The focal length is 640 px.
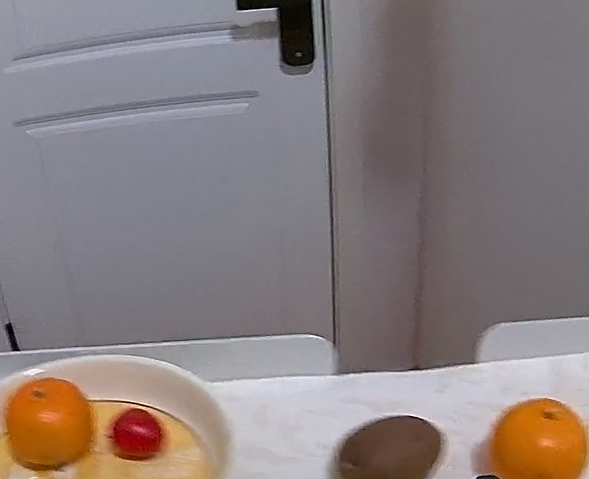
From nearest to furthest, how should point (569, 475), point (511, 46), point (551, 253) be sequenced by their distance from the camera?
point (569, 475)
point (551, 253)
point (511, 46)

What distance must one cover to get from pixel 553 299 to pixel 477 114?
0.35m

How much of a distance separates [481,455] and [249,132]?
984mm

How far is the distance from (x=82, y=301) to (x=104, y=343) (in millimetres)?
119

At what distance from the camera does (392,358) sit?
1.52m

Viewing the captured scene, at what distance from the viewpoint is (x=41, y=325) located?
1423mm

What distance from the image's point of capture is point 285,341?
437mm

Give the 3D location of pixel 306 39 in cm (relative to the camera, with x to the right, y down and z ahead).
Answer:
(2.4, -38.3, 118.4)

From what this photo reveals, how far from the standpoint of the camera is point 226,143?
1.27 metres

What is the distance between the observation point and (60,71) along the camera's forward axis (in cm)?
119.2

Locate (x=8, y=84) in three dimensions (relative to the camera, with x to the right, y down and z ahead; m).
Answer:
(-0.570, -0.330, 1.189)

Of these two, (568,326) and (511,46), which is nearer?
(568,326)

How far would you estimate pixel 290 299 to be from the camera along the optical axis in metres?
1.43

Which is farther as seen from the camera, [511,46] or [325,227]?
[325,227]

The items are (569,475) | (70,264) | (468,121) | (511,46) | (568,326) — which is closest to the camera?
(569,475)

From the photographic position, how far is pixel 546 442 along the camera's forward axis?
12.65 inches

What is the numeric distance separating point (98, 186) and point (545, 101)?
917 millimetres

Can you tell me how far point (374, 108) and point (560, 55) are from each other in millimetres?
633

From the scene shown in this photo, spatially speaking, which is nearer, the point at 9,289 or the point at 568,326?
the point at 568,326

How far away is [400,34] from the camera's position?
120.0 cm

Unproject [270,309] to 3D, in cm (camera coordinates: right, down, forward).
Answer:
(-5.3, 15.8, 144.2)

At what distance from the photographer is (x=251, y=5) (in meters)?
1.13

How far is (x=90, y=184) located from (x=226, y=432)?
1.03 metres
